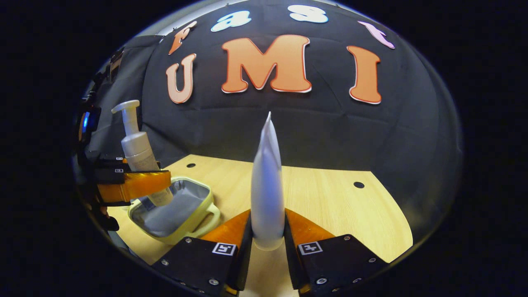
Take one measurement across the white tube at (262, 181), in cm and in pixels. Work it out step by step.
True size ≈ 2.4 cm
Edges: (251, 181), (281, 181)
Size in the image = 281 − 251 = 30 px
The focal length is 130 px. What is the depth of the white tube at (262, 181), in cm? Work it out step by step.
Depth = focal length × true size / size in the image = 130 × 2.4 / 30 = 10.4 cm
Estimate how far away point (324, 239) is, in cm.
7.2
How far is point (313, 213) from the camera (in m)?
0.354
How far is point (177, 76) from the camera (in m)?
0.496
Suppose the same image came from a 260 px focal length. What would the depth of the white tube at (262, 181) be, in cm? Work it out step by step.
Depth = focal length × true size / size in the image = 260 × 2.4 / 30 = 20.8 cm
